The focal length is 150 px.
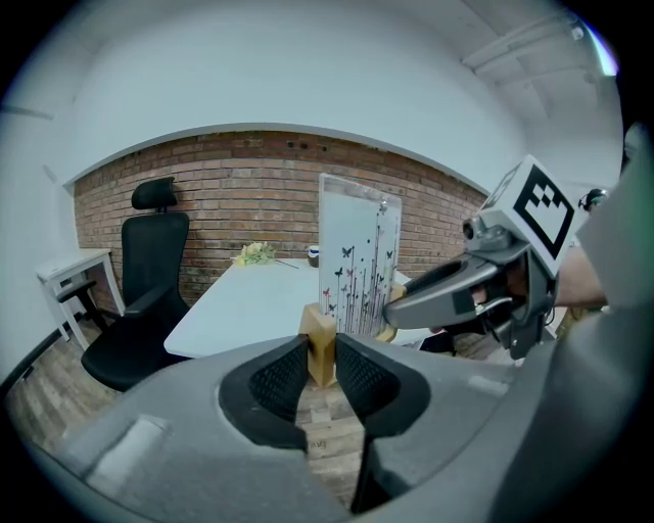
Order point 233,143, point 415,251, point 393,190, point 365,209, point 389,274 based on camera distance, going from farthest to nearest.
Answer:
point 415,251 → point 393,190 → point 233,143 → point 389,274 → point 365,209

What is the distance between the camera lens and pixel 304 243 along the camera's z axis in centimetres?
90.4

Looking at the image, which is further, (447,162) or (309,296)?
(447,162)

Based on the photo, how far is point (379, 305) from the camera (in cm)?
12.8

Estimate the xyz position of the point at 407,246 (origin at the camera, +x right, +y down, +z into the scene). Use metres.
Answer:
(0.599, -0.093, 1.045)

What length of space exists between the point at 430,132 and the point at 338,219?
1194mm

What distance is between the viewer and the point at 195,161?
642mm

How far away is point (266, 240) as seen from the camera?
0.857 metres

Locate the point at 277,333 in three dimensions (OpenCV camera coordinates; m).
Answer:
(-0.102, 0.160, 0.306)

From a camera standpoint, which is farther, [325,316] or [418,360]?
[325,316]

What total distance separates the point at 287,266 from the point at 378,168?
0.798m

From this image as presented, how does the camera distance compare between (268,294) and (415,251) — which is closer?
(268,294)

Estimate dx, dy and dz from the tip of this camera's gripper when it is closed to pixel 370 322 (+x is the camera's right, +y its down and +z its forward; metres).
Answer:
(0.031, 0.001, 0.014)

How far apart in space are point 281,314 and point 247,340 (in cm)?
11.1

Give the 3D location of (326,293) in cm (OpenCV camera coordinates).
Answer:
(0.1, 2.4, 10.7)

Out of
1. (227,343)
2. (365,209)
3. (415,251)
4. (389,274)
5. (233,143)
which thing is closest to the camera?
(365,209)

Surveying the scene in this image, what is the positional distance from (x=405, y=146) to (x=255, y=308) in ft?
3.470

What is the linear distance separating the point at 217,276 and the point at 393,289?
3.408 feet

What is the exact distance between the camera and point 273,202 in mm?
806

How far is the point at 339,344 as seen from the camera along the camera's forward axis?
0.101 metres

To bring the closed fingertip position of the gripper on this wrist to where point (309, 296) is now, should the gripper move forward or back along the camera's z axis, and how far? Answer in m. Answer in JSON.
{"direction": "forward", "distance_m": 0.350}

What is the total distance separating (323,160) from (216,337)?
3.010ft

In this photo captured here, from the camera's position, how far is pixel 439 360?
0.198 feet

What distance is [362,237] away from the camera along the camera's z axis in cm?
10.4

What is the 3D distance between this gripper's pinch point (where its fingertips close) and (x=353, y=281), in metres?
0.040

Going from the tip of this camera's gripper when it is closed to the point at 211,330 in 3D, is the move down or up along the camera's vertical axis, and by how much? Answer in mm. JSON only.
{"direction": "down", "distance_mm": 103}

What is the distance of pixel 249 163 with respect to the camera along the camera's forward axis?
0.719m
